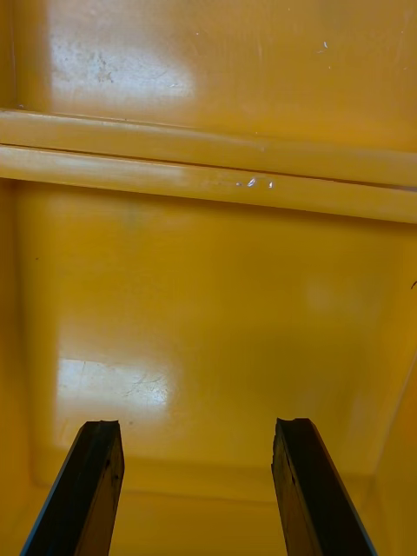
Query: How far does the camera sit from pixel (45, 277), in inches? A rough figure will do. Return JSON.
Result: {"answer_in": 10}
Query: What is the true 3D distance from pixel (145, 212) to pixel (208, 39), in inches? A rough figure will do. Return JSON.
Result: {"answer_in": 4}
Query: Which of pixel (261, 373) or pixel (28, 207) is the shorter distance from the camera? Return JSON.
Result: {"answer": "pixel (28, 207)"}
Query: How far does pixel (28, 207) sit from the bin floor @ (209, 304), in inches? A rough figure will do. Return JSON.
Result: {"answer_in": 6}
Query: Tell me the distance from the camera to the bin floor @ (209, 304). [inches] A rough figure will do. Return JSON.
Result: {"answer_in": 10}
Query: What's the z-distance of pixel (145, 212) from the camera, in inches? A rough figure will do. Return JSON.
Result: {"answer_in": 9}
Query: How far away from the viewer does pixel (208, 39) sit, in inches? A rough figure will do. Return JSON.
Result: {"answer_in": 8}
